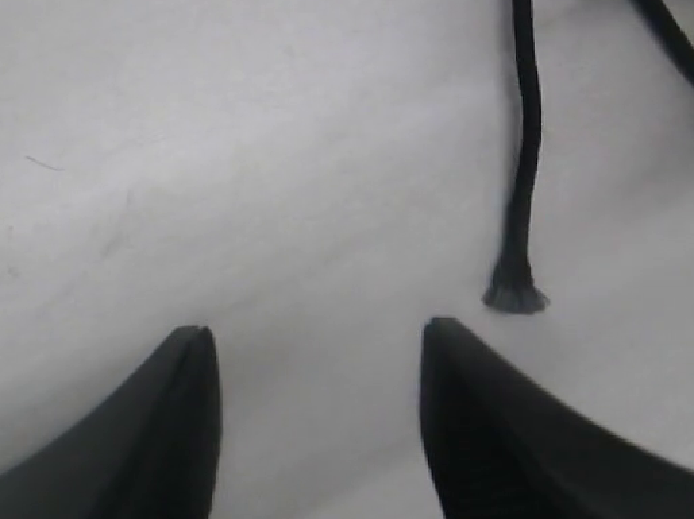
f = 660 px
Please report the distance between the lens and the spot at pixel (332, 336). Answer in inches. 9.3 in
Could you tell me how far apart the spot at pixel (566, 62) and the spot at pixel (347, 450) really are? Answer in inches. 6.4 in
Depth estimate for the spot at pixel (301, 495), please. Answer in inches. 9.3 in
How far does the spot at pixel (301, 495) sit from the spot at pixel (268, 429)? Answer in inches. 1.0 in
What's the camera's distance to the spot at pixel (501, 7)? Answer in inches. 9.5 in
please estimate depth for the spot at pixel (566, 62)
Answer in inches. 9.8 in
Along the viewing direction, how far away is the spot at pixel (347, 450)? Answer in inches. 9.4 in
What depth would a depth sensor at the camera report for the spot at pixel (268, 429)? Answer in inches. 9.1 in
